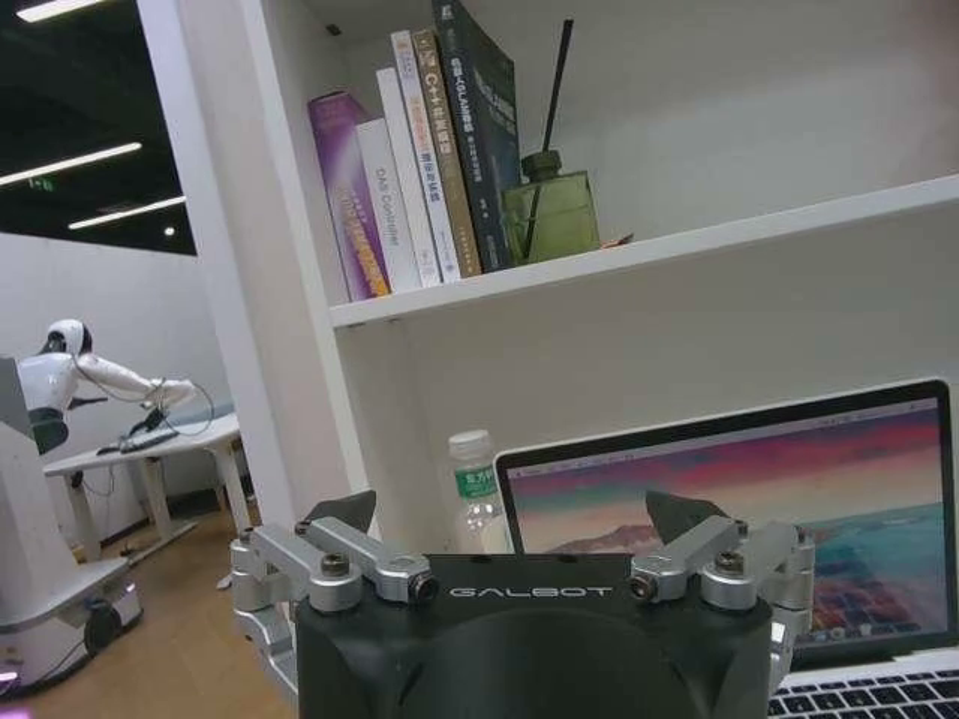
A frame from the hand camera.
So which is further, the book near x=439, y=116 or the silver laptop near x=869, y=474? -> the book
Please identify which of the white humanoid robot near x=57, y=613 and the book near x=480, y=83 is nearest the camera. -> the book
